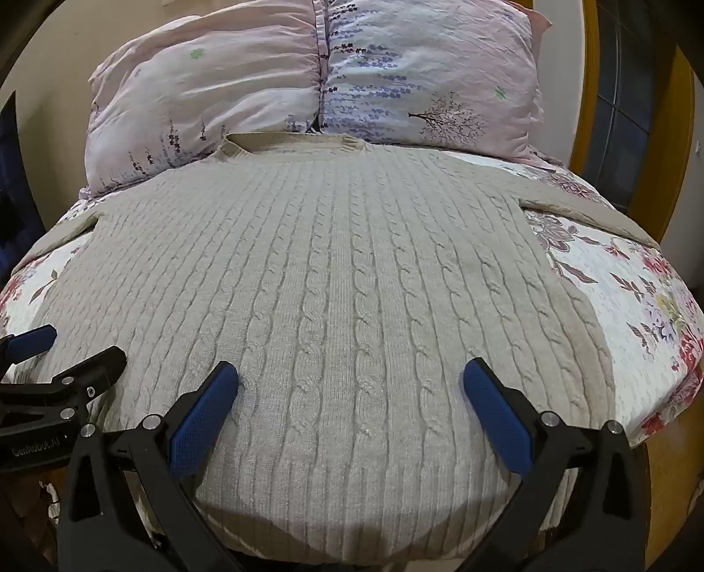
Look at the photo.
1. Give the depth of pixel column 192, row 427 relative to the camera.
around 6.4 centimetres
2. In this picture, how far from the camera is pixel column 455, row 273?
around 15.0 centimetres
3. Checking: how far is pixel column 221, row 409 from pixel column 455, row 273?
around 13.8 centimetres
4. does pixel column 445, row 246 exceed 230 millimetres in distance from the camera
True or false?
false
